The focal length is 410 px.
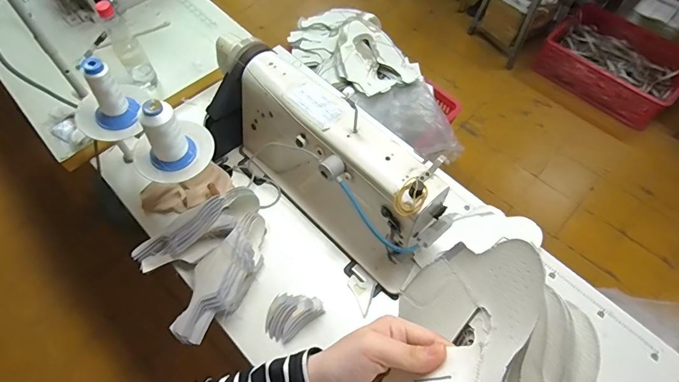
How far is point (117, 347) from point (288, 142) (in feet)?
4.263

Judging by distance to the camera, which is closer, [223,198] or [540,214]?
[223,198]

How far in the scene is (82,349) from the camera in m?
1.548

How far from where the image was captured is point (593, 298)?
0.745 metres

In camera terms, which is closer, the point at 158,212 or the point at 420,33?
the point at 158,212

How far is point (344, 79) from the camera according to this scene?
1.161 m

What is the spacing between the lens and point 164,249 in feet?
2.395

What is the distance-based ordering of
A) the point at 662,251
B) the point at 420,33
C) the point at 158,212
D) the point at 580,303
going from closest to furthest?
the point at 580,303
the point at 158,212
the point at 662,251
the point at 420,33

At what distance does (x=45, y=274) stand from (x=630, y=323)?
5.933 ft

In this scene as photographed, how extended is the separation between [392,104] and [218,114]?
1.675 feet

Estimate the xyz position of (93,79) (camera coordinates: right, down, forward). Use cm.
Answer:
(-36.0, -16.3, 59.4)

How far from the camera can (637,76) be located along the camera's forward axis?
1.764m

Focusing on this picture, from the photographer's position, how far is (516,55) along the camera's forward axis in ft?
6.010

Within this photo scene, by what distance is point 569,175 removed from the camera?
65.40 inches

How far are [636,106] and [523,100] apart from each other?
502 millimetres

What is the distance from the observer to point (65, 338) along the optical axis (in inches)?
60.61

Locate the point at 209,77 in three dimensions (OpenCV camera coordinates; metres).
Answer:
(-0.309, -0.269, 0.960)

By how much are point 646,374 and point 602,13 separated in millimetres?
1867

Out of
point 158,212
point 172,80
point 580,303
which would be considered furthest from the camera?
point 172,80

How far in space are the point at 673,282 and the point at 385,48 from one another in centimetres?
135.6

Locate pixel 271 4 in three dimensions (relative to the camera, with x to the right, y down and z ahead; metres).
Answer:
(-0.342, -0.943, 2.044)

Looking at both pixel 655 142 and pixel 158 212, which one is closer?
pixel 158 212

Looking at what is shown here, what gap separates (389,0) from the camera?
207.6cm
